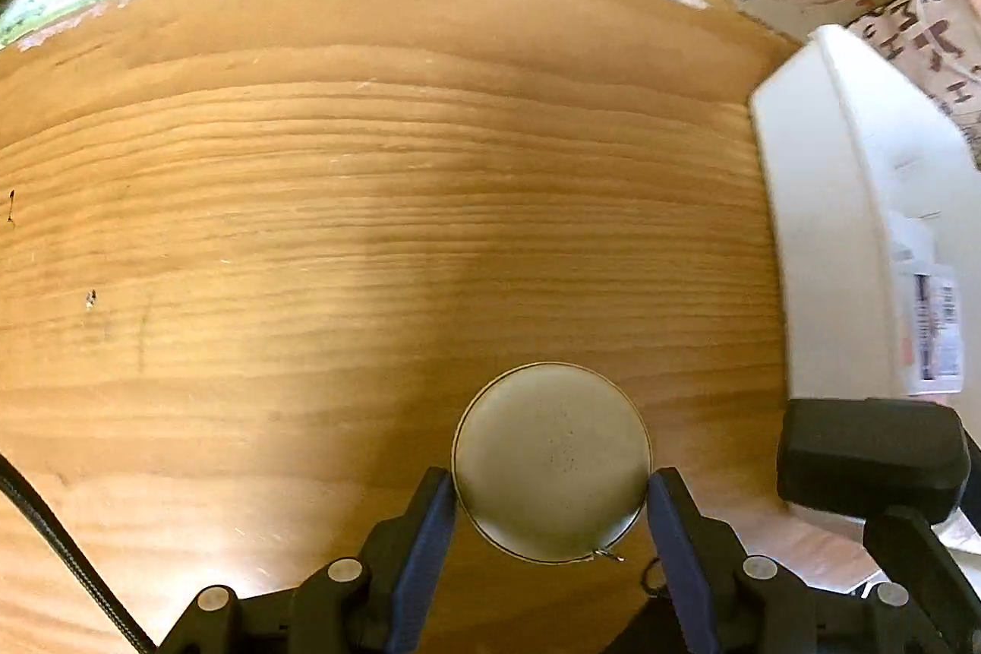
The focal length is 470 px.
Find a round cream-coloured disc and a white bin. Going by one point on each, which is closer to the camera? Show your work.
Round cream-coloured disc: pixel (551, 462), depth ≈ 11.7 cm
White bin: pixel (821, 172), depth ≈ 21.1 cm
Comparison: 11.7 < 21.1
Closer: round cream-coloured disc
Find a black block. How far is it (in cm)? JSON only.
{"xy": [872, 455], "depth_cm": 10.0}
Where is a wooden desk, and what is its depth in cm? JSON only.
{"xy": [319, 231], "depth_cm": 17.5}
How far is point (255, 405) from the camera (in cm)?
16.3
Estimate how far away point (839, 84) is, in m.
0.183
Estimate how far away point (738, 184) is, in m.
0.252
